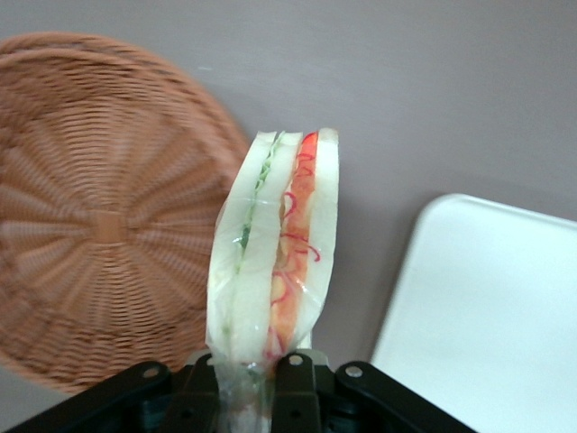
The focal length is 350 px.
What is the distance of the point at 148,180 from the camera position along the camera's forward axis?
30.0 cm

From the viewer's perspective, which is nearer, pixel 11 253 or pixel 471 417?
pixel 11 253

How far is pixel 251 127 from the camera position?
0.30 m

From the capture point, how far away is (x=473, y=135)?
11.68 inches

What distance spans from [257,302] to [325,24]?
0.25m

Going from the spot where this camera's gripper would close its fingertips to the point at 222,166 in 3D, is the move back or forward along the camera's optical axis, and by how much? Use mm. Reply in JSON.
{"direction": "forward", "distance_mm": 123}

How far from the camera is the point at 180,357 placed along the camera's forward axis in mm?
308

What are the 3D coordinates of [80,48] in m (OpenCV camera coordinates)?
(-0.143, -0.118, 0.237)

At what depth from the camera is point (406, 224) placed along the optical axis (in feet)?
1.03

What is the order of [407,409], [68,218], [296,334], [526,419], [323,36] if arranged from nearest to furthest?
[407,409]
[296,334]
[323,36]
[68,218]
[526,419]

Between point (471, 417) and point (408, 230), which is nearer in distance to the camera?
point (408, 230)

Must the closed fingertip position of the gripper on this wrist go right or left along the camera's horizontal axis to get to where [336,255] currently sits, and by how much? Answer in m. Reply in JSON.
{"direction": "right", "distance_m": 0.054}

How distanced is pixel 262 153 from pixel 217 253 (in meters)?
0.06

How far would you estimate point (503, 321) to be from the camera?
33.0 centimetres

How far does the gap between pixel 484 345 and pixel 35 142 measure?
1.472ft

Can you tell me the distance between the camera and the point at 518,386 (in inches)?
13.54

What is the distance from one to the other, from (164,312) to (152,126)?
169mm

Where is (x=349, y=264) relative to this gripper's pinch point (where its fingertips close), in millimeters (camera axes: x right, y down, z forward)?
(66, -12, 161)

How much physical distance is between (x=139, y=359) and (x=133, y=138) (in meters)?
0.20

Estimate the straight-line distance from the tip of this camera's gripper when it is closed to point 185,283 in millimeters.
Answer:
179

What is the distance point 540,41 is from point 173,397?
354 mm

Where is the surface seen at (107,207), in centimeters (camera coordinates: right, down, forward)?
(-16.1, -1.3, 30.7)

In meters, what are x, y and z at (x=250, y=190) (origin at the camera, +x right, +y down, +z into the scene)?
(-0.018, -0.014, 0.157)

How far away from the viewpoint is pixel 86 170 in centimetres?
30.0

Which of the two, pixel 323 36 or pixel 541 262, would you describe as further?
pixel 541 262

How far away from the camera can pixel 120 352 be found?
1.067ft

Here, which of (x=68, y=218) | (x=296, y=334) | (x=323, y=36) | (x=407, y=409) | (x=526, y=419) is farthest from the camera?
(x=526, y=419)
